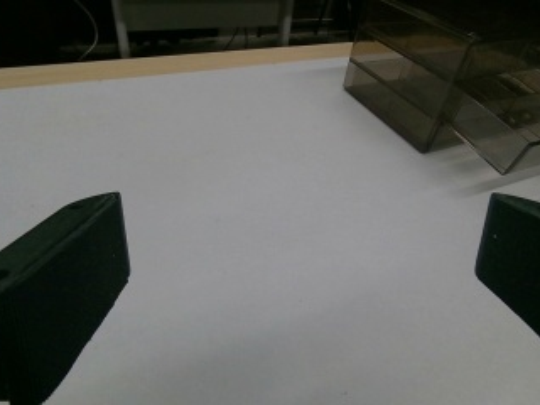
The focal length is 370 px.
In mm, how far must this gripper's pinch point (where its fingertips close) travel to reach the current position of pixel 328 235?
143

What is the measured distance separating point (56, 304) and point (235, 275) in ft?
0.521

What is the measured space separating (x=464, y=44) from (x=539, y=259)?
10.19 inches

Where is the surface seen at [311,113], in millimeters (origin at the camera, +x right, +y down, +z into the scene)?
(42, -91, 374)

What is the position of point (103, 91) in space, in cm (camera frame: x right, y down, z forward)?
(-16.3, -10.9, 36.3)

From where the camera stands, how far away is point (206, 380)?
175 millimetres

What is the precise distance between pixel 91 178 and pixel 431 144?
0.944 ft

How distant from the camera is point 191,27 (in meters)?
1.321

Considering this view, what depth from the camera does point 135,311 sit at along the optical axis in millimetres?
198

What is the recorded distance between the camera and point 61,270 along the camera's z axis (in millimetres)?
66

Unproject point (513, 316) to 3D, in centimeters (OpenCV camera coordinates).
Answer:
(14.9, 7.0, 21.8)

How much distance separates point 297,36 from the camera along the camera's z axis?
1920 mm

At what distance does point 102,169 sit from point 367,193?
205 millimetres

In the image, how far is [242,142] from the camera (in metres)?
0.323

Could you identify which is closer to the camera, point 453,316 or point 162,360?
point 162,360

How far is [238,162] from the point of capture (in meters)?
0.302

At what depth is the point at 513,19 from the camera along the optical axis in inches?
12.84

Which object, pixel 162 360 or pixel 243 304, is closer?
pixel 162 360

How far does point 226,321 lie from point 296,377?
46mm

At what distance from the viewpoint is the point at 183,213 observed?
25.4cm

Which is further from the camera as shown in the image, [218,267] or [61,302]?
[218,267]

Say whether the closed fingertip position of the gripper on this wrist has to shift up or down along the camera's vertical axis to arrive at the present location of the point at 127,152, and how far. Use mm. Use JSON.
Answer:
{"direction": "up", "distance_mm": 48}

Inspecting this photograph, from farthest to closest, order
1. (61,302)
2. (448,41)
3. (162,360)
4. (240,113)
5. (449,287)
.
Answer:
(240,113), (448,41), (449,287), (162,360), (61,302)

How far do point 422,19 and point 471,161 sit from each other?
136 mm

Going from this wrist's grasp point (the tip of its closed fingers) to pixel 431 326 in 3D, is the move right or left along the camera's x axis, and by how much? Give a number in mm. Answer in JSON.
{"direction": "right", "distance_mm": 81}

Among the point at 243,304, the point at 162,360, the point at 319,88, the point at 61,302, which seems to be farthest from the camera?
the point at 319,88

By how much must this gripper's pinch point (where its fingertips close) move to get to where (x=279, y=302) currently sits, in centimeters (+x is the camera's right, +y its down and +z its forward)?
(-0.7, 5.0, 9.7)
